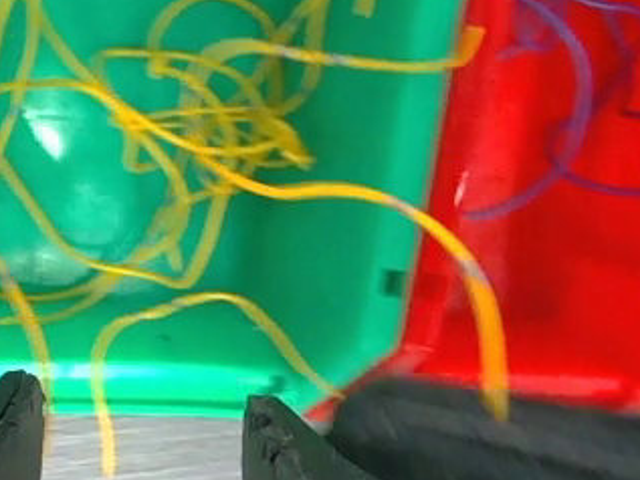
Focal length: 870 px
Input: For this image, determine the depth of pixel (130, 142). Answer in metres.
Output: 0.257 m
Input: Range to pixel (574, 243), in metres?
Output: 0.321 m
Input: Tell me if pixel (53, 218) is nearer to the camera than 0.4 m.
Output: yes
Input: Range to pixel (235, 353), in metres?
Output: 0.247 m
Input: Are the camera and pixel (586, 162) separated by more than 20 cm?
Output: yes
